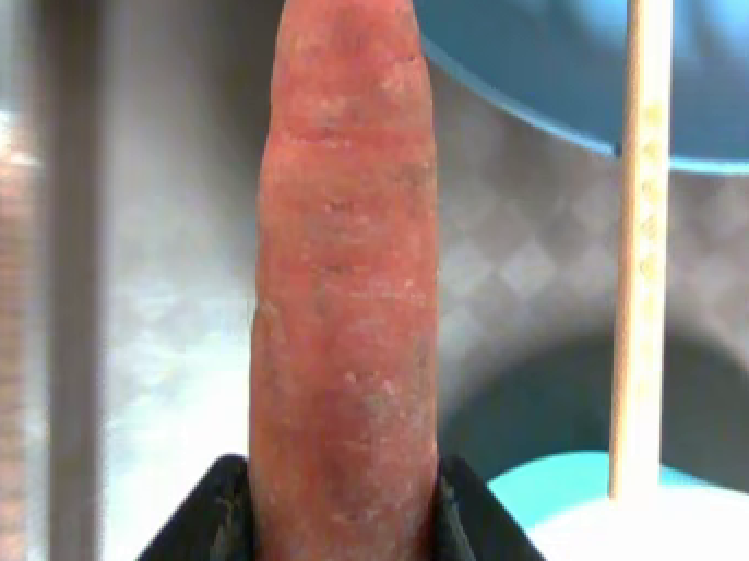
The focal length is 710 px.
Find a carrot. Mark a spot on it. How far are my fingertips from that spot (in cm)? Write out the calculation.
Where the fingertips would meet: at (323, 492), depth ≈ 9.5 cm
Carrot: at (341, 418), depth ≈ 7.7 cm
Forward = object depth - fingertip depth = 7.7 - 9.5 = -1.8 cm
Right of the fingertips ≈ 0.2 cm
Down from the fingertips ≈ -1.5 cm
Distance = √(forward² + right² + down²) = √((-1.8)² + 0.2² + (-1.5)²) = 2.4 cm
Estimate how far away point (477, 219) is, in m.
0.185
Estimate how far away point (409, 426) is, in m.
0.079
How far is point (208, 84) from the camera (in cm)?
17.4
